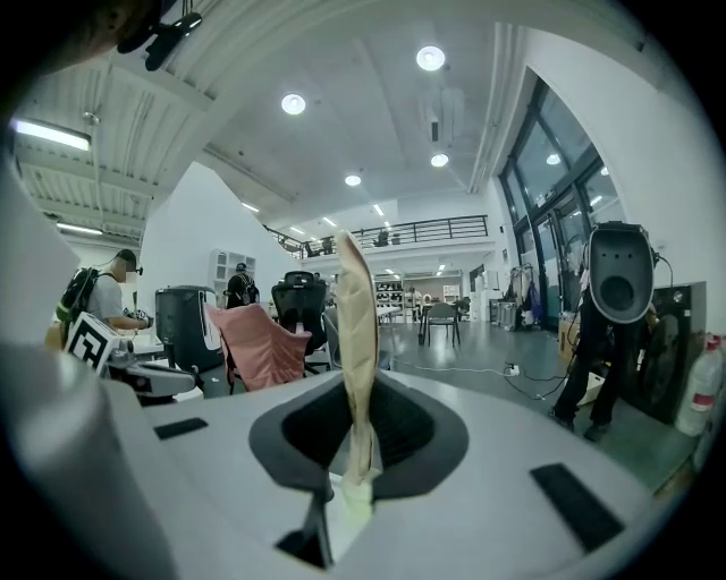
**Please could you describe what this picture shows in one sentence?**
A fisheye view from a gripper shows a long beige object upright in front of the camera, with a large, bright workspace behind it containing chairs, people, tall windows and a railed upper level.

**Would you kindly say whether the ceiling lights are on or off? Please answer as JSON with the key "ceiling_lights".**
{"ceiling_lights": "on"}

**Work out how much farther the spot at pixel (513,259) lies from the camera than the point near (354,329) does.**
~3.55m.

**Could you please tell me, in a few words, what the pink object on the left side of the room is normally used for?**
Sitting on

